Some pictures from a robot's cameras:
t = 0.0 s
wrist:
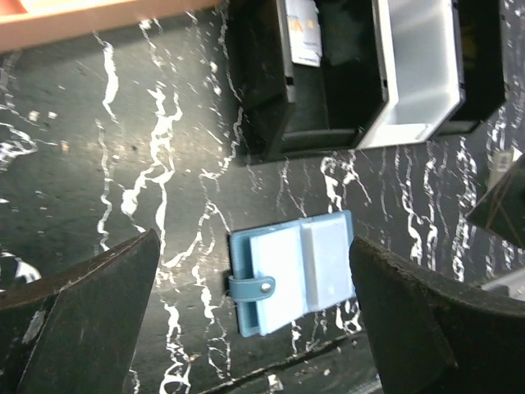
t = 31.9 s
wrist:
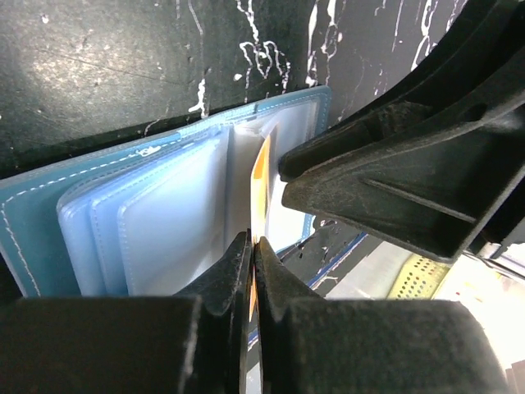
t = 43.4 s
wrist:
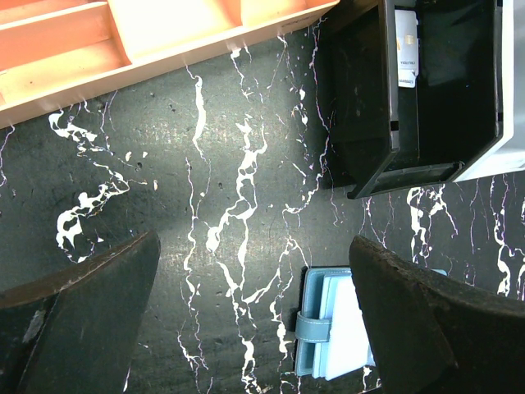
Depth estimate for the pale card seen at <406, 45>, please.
around 30.6 cm

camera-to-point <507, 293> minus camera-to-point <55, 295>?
around 33.0 cm

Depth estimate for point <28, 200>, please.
around 21.7 cm

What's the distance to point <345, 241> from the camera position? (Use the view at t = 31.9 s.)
around 33.3 cm

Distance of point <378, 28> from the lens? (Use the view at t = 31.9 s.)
around 18.9 cm

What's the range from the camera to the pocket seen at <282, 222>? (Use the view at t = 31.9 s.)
around 19.5 cm

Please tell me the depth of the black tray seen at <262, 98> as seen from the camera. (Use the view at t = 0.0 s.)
around 27.8 cm

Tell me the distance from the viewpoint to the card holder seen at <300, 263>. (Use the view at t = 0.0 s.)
around 34.0 cm

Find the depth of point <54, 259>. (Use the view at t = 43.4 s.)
around 22.6 cm

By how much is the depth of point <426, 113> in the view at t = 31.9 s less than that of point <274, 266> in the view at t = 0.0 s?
16.5 cm

